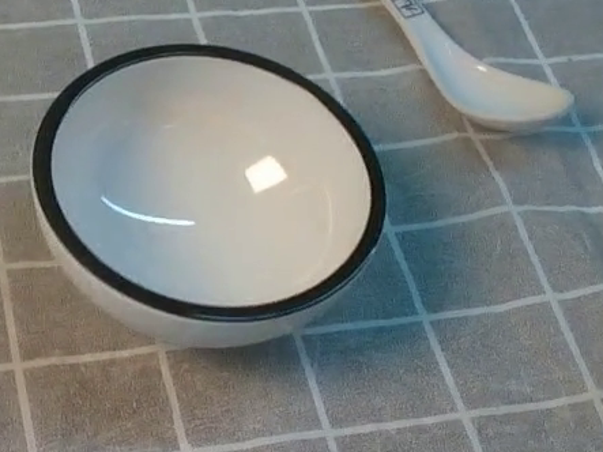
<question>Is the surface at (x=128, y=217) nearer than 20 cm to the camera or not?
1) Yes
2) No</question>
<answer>2)</answer>
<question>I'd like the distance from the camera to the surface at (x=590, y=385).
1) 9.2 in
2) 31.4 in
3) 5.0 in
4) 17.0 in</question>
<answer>4)</answer>
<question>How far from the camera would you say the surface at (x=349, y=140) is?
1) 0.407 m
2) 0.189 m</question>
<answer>1)</answer>
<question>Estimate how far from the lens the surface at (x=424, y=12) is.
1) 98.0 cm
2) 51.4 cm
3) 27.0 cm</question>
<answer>2)</answer>
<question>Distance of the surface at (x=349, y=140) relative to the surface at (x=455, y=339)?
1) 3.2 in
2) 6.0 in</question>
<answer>1)</answer>
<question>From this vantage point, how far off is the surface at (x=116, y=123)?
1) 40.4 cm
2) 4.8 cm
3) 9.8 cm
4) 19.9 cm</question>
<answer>1)</answer>
